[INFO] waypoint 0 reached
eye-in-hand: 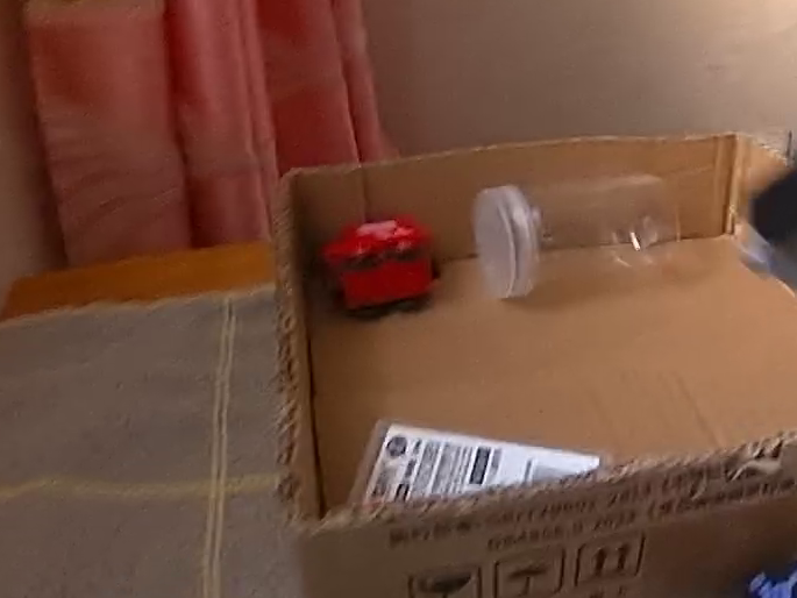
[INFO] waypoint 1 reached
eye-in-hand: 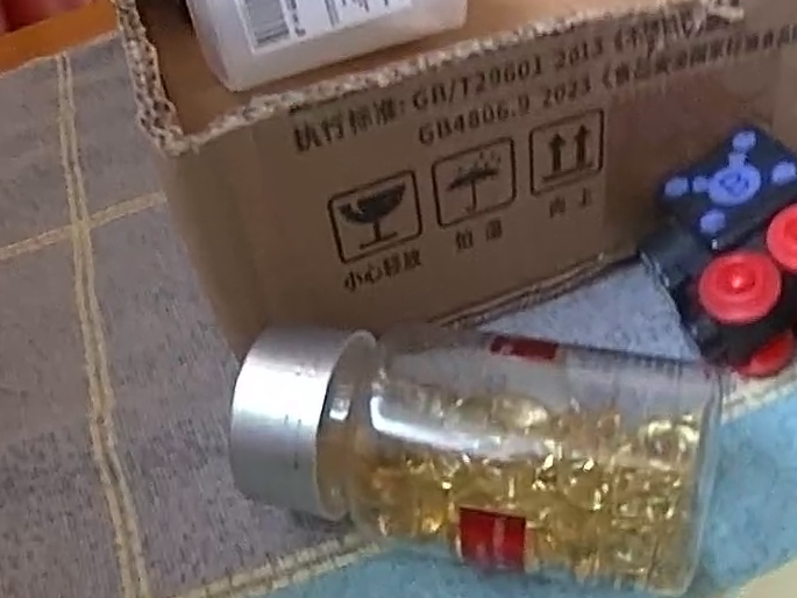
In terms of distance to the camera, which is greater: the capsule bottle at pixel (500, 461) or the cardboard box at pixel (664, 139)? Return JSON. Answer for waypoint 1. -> {"answer": "cardboard box"}
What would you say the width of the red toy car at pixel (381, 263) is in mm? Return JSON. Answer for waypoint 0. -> {"answer_mm": 49}
